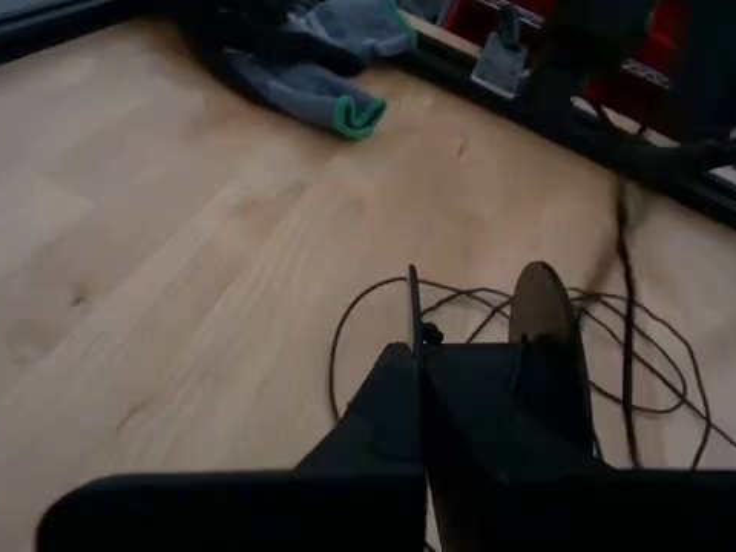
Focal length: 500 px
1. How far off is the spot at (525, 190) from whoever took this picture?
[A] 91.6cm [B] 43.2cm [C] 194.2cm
B
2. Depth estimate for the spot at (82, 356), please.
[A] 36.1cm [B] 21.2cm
B
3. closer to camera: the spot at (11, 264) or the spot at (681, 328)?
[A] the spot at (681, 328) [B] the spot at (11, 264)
B
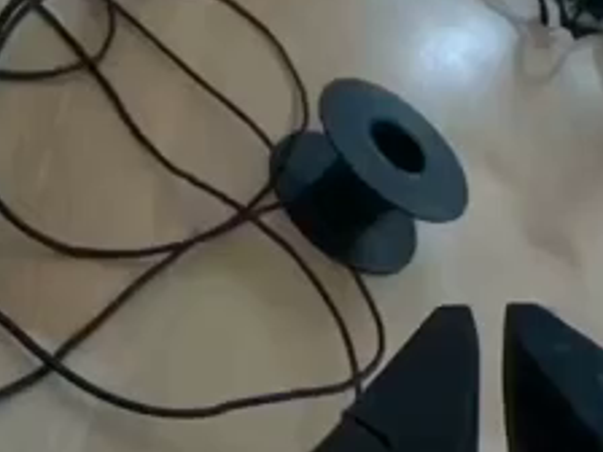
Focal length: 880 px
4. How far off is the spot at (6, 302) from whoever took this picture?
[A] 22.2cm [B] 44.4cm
A
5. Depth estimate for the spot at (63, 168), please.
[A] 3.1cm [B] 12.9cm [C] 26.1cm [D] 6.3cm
C
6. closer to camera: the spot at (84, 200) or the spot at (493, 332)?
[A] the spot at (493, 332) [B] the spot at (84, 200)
B
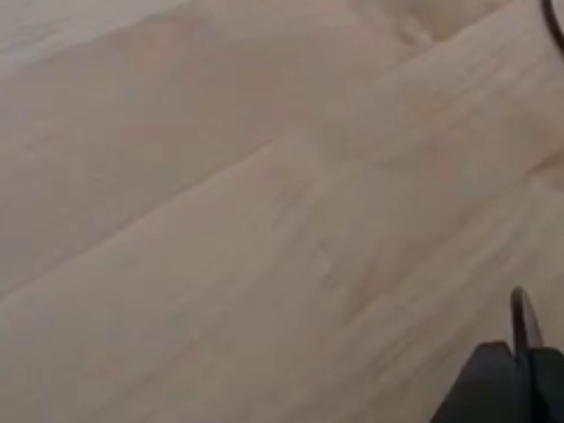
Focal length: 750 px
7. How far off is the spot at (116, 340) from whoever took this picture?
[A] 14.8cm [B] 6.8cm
A
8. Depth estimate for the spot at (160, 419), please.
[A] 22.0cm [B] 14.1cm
B
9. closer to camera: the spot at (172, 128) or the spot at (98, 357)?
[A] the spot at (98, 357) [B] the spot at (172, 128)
A
